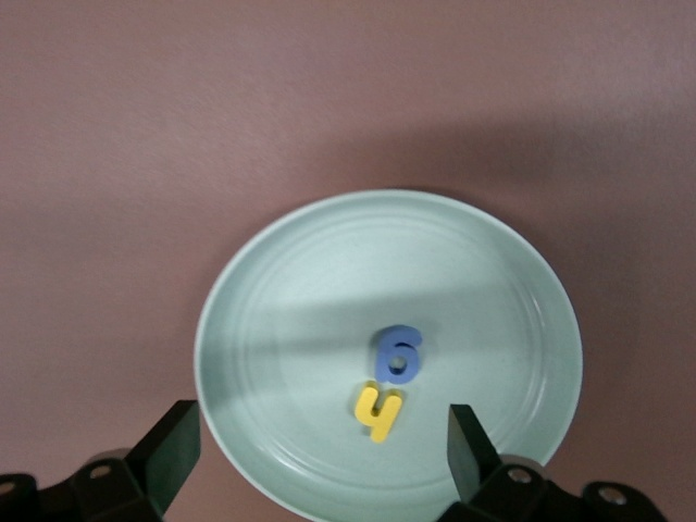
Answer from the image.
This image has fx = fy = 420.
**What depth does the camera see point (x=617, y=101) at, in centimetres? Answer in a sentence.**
In this image, the depth of point (x=617, y=101) is roughly 20.2 centimetres.

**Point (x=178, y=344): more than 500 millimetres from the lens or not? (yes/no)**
No.

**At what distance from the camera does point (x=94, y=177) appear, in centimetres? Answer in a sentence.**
The estimated depth of point (x=94, y=177) from the camera is 22.3 centimetres.

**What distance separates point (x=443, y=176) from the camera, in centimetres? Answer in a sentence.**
From the lens, point (x=443, y=176) is about 21.5 centimetres away.

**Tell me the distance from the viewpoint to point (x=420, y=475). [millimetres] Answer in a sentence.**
The z-distance from the camera to point (x=420, y=475) is 255 millimetres.

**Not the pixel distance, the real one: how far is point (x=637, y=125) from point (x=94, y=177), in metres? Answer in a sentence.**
In the real scene, point (x=637, y=125) and point (x=94, y=177) are separated by 0.279 metres, point to point.

